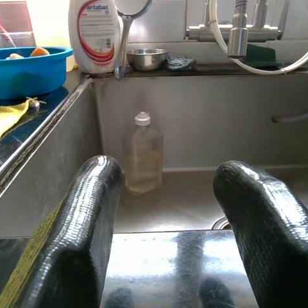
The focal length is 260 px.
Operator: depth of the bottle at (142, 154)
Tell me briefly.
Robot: The bottle at (142, 154) lies at roughly 20.0 inches from the camera.
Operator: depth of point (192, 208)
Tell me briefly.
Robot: Point (192, 208) lies at roughly 19.9 inches from the camera.
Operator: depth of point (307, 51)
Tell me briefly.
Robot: Point (307, 51) lies at roughly 21.8 inches from the camera.
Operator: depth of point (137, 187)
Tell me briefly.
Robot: Point (137, 187) lies at roughly 21.2 inches from the camera.
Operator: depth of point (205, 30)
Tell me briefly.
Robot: Point (205, 30) lies at roughly 19.0 inches from the camera.
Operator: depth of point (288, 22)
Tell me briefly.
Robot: Point (288, 22) lies at roughly 20.5 inches from the camera.
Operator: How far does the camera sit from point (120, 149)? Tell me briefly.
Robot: From the lens, point (120, 149) is about 22.8 inches away.
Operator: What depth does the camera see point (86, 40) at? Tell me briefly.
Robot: Looking through the camera, point (86, 40) is about 18.4 inches away.
